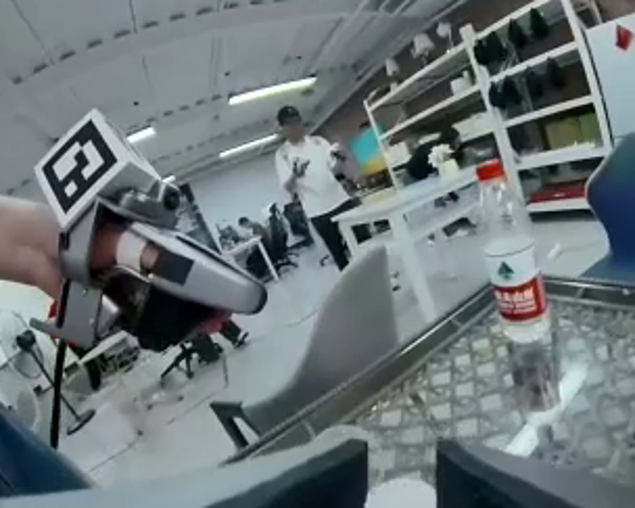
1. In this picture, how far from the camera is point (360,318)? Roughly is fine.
0.58 meters
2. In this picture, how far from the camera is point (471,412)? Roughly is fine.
0.29 meters
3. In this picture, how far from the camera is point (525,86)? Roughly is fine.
2.34 meters
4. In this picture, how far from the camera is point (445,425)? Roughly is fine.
0.29 meters
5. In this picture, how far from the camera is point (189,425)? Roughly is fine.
2.05 meters
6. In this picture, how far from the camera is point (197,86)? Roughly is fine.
4.14 meters
